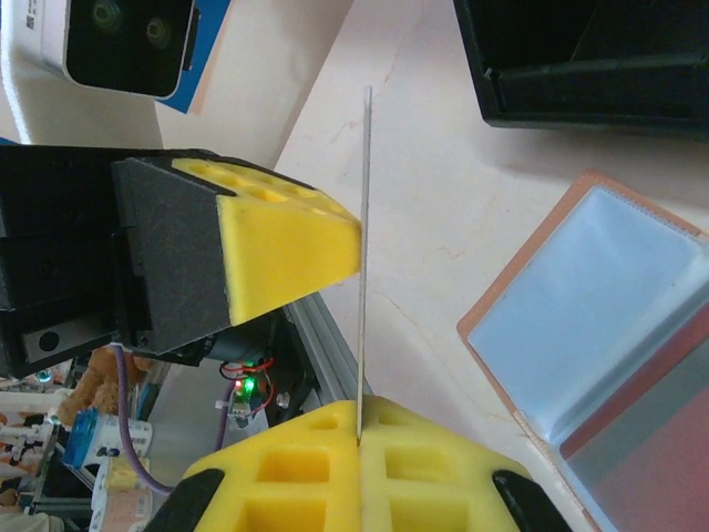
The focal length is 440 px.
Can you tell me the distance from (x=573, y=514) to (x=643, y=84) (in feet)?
0.531

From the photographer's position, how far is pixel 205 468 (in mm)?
64

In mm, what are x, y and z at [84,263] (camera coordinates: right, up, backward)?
(-81, 1, -131)

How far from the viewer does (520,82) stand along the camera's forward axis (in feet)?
0.655

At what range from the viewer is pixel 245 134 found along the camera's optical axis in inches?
25.39

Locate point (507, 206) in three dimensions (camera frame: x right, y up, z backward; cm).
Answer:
(8.6, 3.3, -24.1)

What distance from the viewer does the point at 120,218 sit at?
0.443 feet

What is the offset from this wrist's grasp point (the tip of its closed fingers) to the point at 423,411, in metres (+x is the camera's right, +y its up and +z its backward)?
(0.040, -0.050, -0.155)

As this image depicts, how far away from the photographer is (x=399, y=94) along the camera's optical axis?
381 millimetres

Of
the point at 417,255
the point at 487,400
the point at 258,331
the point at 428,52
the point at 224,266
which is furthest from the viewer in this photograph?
the point at 258,331

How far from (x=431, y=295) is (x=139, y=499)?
59.5 cm

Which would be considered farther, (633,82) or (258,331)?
(258,331)

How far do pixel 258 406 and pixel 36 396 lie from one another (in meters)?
1.057

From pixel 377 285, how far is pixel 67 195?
0.748 ft

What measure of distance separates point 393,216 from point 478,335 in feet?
0.449

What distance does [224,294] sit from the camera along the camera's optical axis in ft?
0.383

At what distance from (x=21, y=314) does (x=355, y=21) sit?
1.696 ft

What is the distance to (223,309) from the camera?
0.388 feet

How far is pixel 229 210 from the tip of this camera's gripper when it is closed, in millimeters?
61

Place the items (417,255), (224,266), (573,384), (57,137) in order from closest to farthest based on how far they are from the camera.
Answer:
(224,266), (57,137), (573,384), (417,255)

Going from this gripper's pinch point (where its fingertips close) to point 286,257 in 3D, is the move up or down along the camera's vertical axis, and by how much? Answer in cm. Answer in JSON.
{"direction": "up", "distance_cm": 3.6}

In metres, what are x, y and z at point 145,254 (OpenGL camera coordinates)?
(-0.061, 0.003, -0.127)

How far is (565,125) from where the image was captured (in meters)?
0.191

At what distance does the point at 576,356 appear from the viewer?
0.585 ft

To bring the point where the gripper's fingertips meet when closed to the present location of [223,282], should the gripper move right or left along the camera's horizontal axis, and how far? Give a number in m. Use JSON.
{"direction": "left", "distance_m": 0.036}

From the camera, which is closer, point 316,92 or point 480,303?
point 480,303
